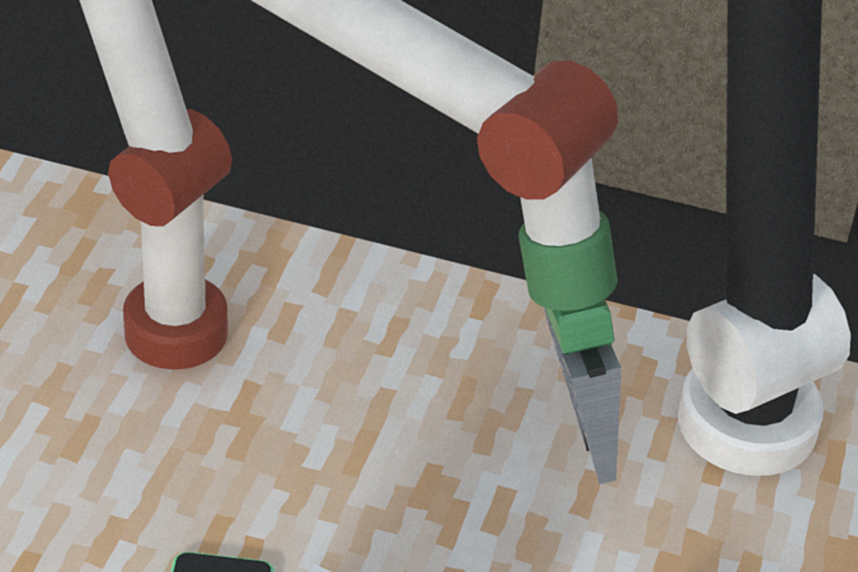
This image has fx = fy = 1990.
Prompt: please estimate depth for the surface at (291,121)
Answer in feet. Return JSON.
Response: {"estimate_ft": 10.7}

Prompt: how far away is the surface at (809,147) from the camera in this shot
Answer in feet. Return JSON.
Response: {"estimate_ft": 4.5}

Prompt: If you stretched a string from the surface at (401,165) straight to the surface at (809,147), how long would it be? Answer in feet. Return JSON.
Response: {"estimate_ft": 6.0}

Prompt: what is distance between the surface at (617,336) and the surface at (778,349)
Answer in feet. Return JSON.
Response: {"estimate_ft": 0.7}

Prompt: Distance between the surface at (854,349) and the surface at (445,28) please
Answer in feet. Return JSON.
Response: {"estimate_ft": 6.0}

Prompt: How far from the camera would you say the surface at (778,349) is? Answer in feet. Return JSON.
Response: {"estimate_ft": 4.7}

